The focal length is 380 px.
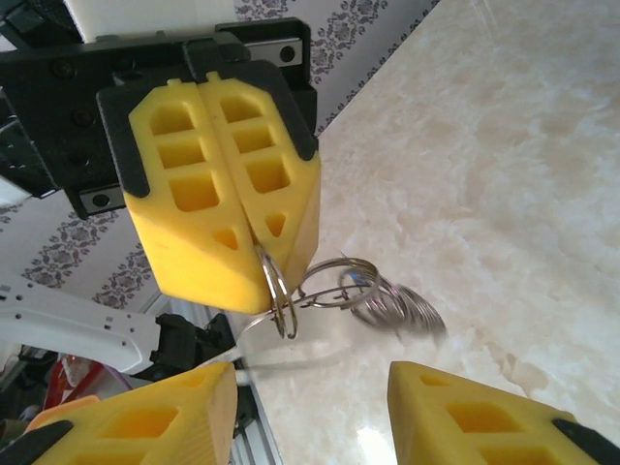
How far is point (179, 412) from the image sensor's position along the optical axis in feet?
0.222

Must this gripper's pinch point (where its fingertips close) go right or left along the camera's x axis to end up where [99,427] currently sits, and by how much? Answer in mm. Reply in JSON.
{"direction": "left", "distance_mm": 36}

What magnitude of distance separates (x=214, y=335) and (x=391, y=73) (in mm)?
531

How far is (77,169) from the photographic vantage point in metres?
0.132

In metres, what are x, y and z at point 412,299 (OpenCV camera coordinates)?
(0.119, 0.074, 0.443)

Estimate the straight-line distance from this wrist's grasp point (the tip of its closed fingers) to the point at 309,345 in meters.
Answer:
0.430

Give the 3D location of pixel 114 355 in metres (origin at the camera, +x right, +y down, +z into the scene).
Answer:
(-0.228, 0.138, 0.441)

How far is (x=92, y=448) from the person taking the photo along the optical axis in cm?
5.8

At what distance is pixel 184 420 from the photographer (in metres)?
0.064

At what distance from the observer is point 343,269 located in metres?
0.528

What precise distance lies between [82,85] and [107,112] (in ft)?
0.087

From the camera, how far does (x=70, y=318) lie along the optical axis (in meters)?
0.414

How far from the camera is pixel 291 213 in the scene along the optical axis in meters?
0.094

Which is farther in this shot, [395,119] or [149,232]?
[395,119]

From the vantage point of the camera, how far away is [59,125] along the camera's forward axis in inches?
4.68

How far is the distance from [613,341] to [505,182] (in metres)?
0.195

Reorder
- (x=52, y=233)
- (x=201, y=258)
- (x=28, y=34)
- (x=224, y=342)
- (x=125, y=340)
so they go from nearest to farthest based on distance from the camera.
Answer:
(x=201, y=258), (x=28, y=34), (x=125, y=340), (x=224, y=342), (x=52, y=233)

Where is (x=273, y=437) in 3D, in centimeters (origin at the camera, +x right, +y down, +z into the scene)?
(-4.6, 25.5, 48.0)

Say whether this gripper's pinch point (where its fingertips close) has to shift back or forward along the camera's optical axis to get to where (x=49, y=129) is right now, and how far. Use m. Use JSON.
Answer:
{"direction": "forward", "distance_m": 0.025}

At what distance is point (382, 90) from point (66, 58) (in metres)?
0.613

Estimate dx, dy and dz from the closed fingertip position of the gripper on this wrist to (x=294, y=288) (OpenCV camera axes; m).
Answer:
(-0.005, -0.022, 0.006)

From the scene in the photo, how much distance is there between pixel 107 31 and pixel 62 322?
0.378 metres

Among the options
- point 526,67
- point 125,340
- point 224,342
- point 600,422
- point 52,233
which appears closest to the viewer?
point 600,422

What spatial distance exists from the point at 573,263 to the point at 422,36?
1.566ft

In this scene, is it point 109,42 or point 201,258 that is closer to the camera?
point 201,258

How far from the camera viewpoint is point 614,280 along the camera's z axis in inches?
12.93

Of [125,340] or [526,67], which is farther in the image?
[526,67]
